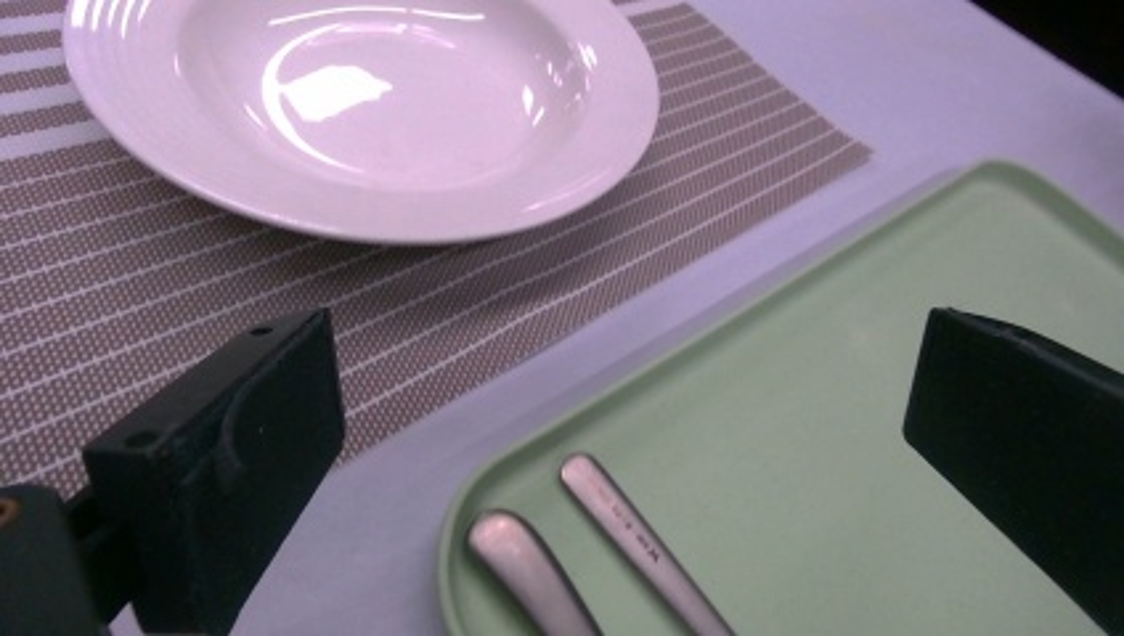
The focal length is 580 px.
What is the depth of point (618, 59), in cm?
25.0
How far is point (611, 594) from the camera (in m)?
0.158
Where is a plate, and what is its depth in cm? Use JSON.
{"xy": [396, 120], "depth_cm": 23.6}
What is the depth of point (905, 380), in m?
0.226
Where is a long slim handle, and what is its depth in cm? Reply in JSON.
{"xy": [587, 480], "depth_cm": 17.3}
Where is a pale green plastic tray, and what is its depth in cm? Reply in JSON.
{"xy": [828, 541], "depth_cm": 18.1}
